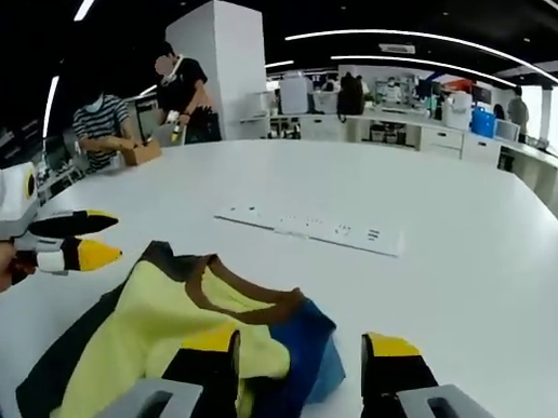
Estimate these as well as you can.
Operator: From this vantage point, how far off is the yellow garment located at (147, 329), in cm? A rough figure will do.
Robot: Its depth is about 15 cm.
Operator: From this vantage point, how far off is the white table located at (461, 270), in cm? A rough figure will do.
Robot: Its depth is about 19 cm.
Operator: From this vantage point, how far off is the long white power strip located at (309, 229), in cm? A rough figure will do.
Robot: Its depth is about 31 cm.
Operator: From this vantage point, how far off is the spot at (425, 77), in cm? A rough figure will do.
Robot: Its depth is about 386 cm.
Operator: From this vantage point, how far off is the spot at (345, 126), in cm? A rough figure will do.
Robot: Its depth is about 205 cm.
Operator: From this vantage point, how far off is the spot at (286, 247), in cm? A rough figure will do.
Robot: Its depth is about 28 cm.
